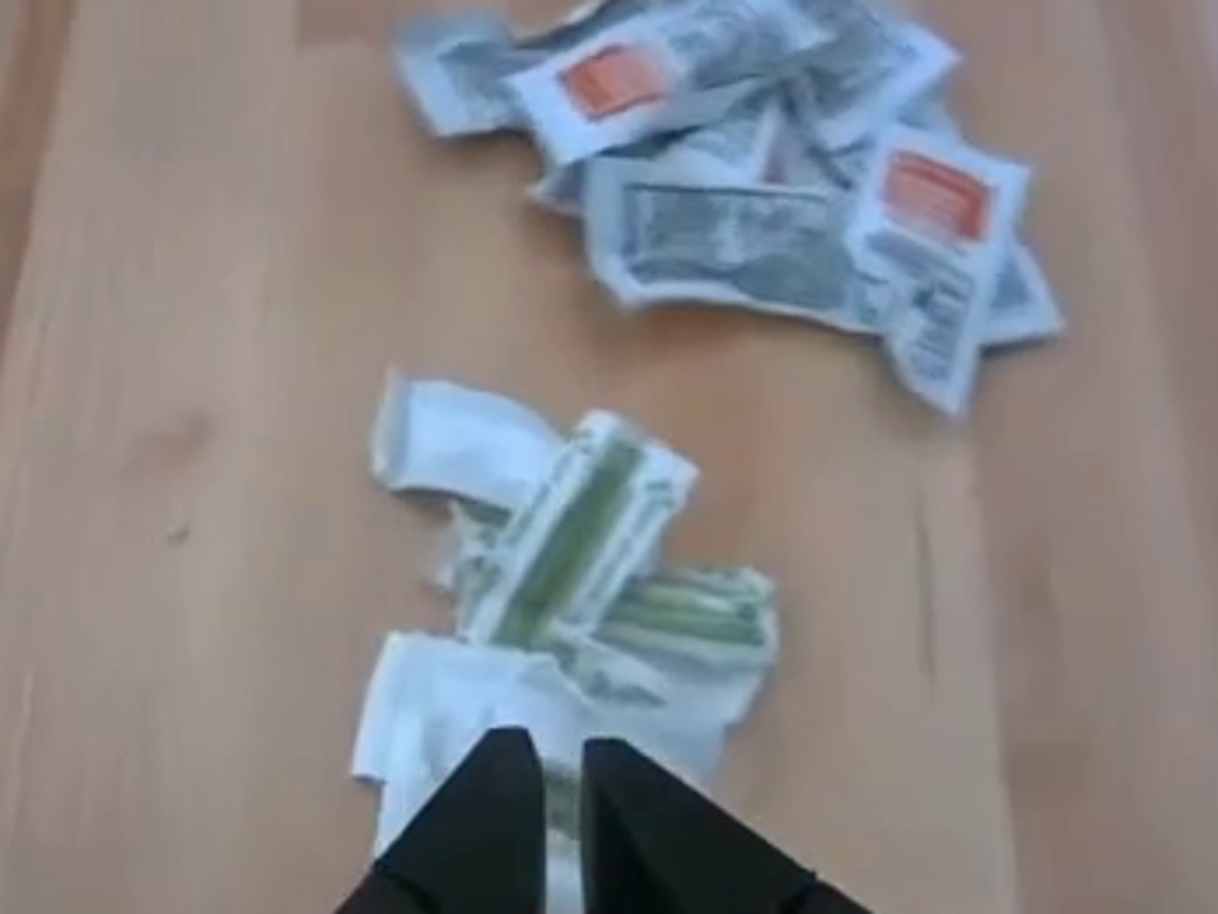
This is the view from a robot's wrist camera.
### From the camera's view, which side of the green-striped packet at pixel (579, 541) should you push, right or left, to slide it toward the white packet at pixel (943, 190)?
left

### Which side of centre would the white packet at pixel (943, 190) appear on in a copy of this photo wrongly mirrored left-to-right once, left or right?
left

